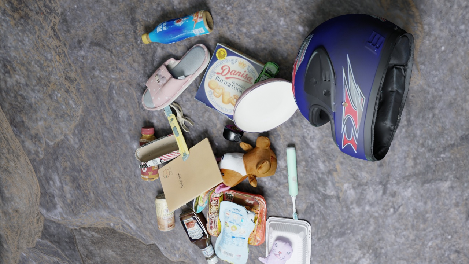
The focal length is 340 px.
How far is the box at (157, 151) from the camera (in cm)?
105.2
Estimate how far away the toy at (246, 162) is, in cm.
97.4
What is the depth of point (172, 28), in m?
0.94
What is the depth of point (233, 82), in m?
0.94
